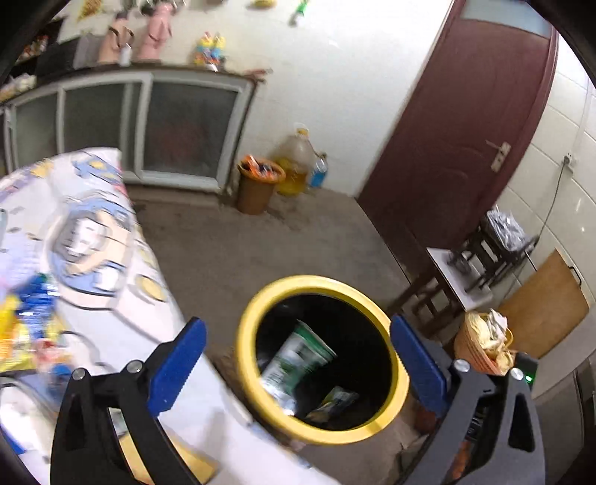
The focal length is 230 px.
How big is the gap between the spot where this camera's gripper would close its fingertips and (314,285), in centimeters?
24.9

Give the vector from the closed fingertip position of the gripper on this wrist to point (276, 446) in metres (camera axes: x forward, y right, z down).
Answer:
(0.025, -0.020, 0.143)

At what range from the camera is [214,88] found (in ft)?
2.523

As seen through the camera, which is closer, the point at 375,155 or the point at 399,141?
the point at 399,141

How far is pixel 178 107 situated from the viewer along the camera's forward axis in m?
0.782

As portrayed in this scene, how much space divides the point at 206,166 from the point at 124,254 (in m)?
0.966

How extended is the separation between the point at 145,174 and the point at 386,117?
5.838 feet

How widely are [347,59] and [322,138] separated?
0.680 metres

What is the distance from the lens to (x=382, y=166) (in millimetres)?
1731

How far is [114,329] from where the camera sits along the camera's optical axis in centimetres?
15.8

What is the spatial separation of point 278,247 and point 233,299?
412mm

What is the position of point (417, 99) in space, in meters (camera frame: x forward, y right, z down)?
(1.317, 0.934, -1.210)

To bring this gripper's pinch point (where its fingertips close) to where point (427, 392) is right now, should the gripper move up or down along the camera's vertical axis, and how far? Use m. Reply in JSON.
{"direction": "down", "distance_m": 0.018}

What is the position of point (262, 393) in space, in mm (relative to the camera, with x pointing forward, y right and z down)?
(216, -40, 153)

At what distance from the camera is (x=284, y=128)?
1.491 meters

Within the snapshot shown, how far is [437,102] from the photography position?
1134 millimetres

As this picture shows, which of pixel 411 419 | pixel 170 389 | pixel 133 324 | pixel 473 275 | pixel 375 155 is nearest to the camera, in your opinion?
pixel 170 389

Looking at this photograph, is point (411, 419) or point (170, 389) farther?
point (411, 419)

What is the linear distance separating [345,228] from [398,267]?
456 mm

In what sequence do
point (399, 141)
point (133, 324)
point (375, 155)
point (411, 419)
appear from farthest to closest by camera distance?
point (375, 155)
point (399, 141)
point (411, 419)
point (133, 324)

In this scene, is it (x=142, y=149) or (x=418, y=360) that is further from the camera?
(x=142, y=149)

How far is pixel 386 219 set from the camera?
166.8 cm

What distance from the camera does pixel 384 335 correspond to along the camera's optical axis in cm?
36.7

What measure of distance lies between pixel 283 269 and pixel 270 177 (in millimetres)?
491

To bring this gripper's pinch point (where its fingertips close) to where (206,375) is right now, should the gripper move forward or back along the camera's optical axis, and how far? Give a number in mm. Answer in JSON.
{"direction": "forward", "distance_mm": 57}

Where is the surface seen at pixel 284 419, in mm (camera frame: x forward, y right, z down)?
(200, -15, 178)

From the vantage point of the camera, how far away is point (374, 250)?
1.509 meters
